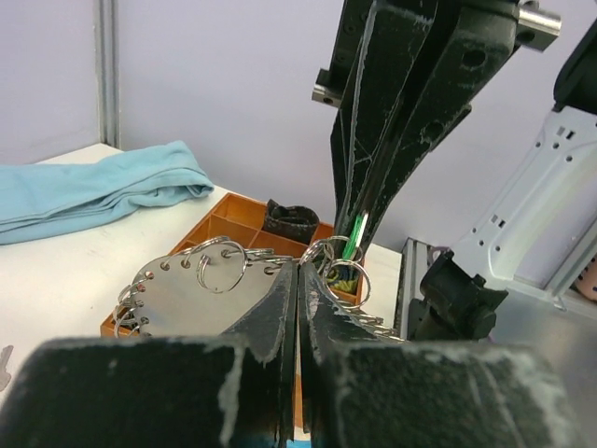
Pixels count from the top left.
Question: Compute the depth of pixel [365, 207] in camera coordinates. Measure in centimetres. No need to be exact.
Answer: About 18 cm.

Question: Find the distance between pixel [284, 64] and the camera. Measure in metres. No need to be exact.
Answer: About 0.69 m.

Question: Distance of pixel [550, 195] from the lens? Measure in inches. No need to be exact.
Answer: About 14 in.

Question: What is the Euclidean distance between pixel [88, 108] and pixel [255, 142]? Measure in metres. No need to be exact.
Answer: About 0.37 m.

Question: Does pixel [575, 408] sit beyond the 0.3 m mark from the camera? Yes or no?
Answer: Yes.

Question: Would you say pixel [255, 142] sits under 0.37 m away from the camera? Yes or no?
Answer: No.

